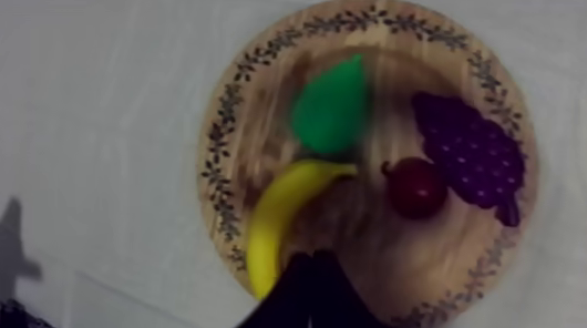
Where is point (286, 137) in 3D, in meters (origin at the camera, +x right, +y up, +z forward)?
(-0.007, 0.024, 0.393)

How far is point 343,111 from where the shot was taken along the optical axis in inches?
13.23

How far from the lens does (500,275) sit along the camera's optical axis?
331mm

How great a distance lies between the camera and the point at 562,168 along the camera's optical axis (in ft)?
1.104

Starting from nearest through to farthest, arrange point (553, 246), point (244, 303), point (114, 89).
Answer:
point (553, 246) → point (244, 303) → point (114, 89)

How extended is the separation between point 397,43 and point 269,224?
0.194 meters

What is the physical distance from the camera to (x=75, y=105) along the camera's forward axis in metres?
0.453

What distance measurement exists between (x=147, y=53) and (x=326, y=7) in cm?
19.5

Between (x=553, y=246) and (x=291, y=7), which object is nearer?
(x=553, y=246)

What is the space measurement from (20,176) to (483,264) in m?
0.536

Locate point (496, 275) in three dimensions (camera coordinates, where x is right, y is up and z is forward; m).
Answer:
(0.174, -0.096, 0.332)

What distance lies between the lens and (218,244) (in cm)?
39.5

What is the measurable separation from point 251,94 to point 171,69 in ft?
0.319

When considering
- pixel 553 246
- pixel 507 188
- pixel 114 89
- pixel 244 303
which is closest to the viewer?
pixel 507 188

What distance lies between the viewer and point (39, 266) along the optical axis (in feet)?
1.507

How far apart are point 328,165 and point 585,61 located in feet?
0.881

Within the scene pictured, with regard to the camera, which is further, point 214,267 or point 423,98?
point 214,267

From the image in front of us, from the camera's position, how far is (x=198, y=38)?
0.419 metres

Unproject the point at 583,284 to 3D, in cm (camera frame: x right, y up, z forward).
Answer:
(27.0, -11.4, 32.6)

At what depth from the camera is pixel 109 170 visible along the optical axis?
0.437 metres

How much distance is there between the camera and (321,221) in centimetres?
38.2

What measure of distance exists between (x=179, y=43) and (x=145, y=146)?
0.366 ft

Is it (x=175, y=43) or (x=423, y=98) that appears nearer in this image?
(x=423, y=98)
